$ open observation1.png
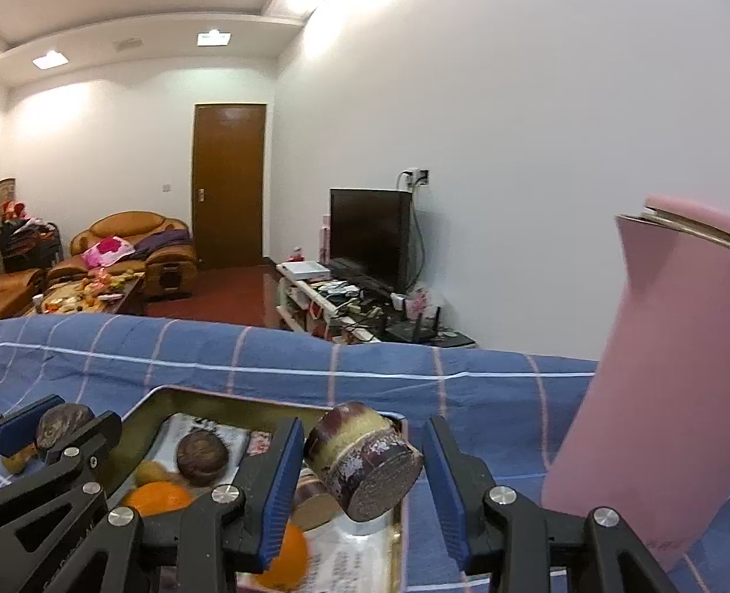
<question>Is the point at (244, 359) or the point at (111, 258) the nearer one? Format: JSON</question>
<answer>{"answer": "point at (244, 359)"}</answer>
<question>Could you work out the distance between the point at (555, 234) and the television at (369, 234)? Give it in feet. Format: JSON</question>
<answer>{"answer_ft": 3.2}</answer>
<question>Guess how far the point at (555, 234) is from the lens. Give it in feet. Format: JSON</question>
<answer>{"answer_ft": 3.4}</answer>
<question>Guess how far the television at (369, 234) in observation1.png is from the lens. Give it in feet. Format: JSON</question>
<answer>{"answer_ft": 5.9}</answer>
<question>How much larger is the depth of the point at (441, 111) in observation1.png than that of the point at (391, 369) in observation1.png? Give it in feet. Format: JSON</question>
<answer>{"answer_ft": 3.8}</answer>
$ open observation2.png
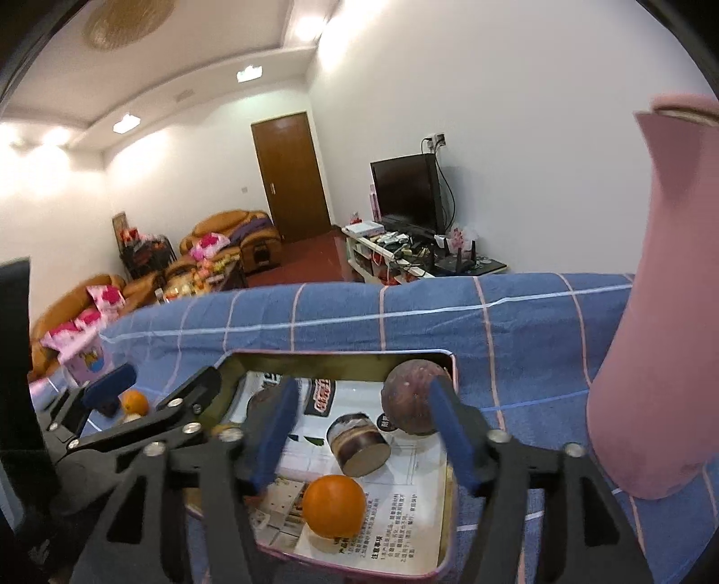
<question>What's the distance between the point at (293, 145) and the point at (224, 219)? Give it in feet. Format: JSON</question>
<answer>{"answer_ft": 5.1}</answer>
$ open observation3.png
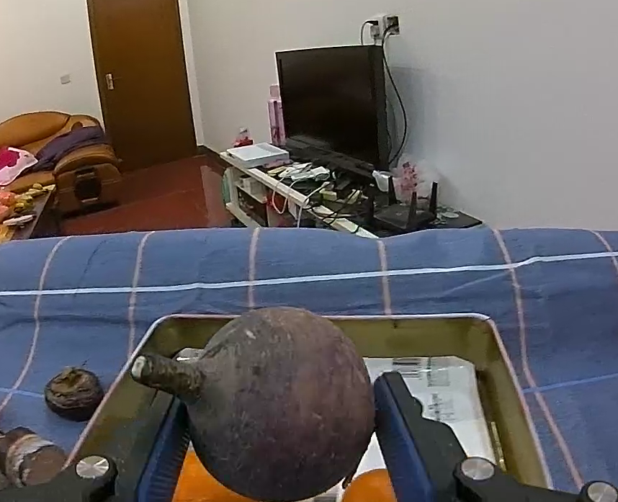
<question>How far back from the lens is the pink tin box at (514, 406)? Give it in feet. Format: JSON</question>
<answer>{"answer_ft": 0.6}</answer>
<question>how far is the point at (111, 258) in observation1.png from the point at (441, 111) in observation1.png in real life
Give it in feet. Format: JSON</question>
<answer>{"answer_ft": 10.0}</answer>
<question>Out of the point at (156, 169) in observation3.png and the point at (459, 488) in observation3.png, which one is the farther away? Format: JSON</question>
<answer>{"answer": "point at (156, 169) in observation3.png"}</answer>
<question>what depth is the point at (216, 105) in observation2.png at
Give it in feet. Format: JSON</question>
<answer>{"answer_ft": 9.8}</answer>
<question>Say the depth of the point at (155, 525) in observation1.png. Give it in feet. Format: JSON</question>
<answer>{"answer_ft": 0.2}</answer>
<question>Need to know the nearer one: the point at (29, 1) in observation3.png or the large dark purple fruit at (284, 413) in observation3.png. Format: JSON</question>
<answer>{"answer": "large dark purple fruit at (284, 413) in observation3.png"}</answer>
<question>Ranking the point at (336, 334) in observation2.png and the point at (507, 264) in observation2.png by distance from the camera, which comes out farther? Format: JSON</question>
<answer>{"answer": "point at (507, 264) in observation2.png"}</answer>
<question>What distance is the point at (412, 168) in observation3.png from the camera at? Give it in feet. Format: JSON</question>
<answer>{"answer_ft": 4.9}</answer>
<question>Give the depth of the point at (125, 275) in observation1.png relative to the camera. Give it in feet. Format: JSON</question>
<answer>{"answer_ft": 6.7}</answer>
